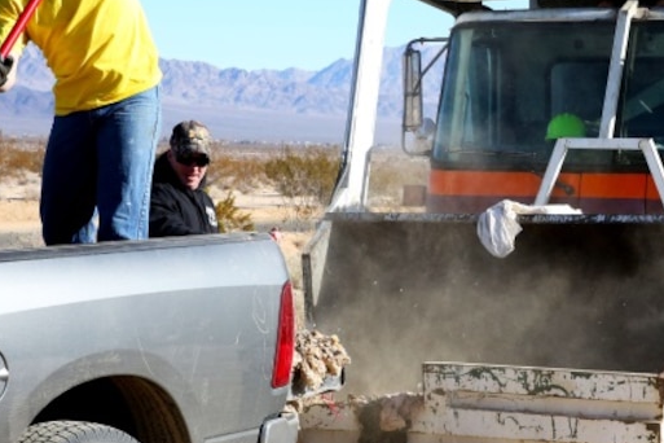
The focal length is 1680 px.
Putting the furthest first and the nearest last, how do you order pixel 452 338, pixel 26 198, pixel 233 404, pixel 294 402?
1. pixel 26 198
2. pixel 452 338
3. pixel 294 402
4. pixel 233 404

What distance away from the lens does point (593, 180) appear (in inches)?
315

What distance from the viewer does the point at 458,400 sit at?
642cm

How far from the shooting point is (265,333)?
5.70 m

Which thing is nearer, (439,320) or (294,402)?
(294,402)

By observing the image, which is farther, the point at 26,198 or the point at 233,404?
the point at 26,198

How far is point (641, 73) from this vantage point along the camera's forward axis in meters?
8.20

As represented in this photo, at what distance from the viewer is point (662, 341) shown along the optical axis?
25.0ft

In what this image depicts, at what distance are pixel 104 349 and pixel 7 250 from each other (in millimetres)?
407

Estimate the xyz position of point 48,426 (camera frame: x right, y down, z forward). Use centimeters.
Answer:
(-83, 60, 501)

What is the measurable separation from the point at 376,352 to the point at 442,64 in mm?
1724

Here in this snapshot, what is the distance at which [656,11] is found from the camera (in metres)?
8.28

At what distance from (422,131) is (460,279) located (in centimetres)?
124

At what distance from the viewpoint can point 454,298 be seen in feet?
26.0

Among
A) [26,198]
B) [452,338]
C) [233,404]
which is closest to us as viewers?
[233,404]

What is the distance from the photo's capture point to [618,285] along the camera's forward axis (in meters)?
7.73

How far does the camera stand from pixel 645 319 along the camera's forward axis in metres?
7.68

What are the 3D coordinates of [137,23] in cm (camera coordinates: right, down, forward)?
(-77, -79, 673)

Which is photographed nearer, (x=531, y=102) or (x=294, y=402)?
(x=294, y=402)

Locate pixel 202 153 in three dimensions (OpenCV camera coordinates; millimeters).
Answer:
(-640, -337, 8366)

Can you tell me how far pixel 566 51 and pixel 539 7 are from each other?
2.47 ft

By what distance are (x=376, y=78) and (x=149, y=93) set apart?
2.53 meters

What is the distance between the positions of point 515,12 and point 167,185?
1.99 m
